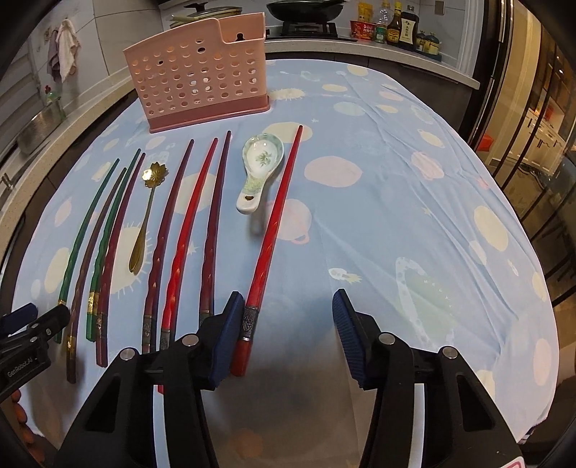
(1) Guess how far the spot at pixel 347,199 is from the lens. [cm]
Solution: The camera is 16.5 centimeters from the spot at pixel 347,199.
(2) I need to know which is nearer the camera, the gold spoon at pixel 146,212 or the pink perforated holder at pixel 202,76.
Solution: That's the gold spoon.
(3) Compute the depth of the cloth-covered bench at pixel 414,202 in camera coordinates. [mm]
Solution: Maybe 164 millimeters.
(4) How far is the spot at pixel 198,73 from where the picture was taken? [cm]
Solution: Depth: 19.8 centimeters.
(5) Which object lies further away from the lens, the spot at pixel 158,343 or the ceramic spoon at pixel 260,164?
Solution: That's the ceramic spoon at pixel 260,164.
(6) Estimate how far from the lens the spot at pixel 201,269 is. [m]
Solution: The spot at pixel 201,269 sits about 0.136 meters away.
